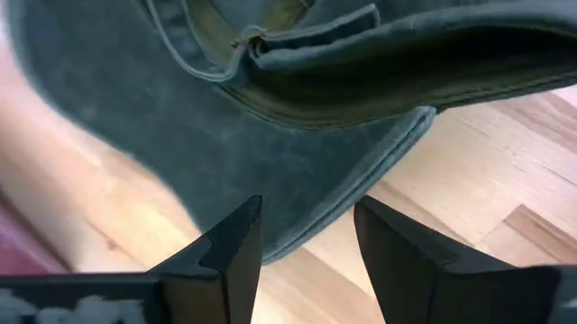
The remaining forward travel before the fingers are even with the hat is 5 cm.
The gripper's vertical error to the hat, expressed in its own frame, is 3 cm up.
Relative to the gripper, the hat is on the left.
